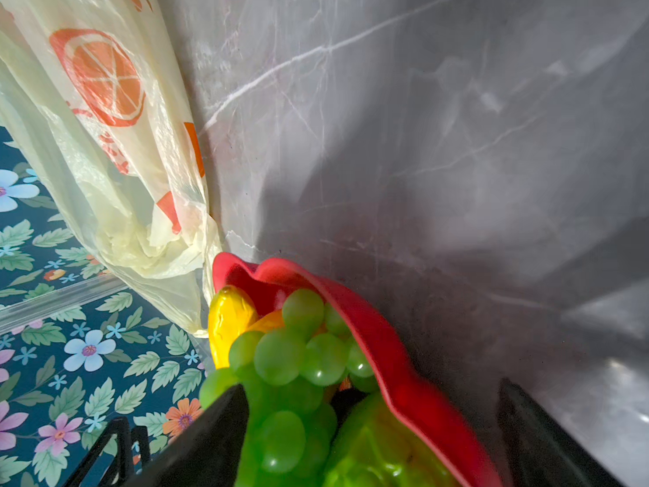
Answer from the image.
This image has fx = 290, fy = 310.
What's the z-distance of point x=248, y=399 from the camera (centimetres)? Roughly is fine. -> It's roughly 13 centimetres from the lens.
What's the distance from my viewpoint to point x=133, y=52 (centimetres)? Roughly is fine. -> Looks like 22 centimetres.
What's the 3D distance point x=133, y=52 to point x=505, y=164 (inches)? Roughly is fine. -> I'd say 10 inches.
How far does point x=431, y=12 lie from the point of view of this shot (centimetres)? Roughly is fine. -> Approximately 9 centimetres.
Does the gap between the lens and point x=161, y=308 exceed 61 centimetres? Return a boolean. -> False
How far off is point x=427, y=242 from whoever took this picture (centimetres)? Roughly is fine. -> Depth: 12 centimetres.
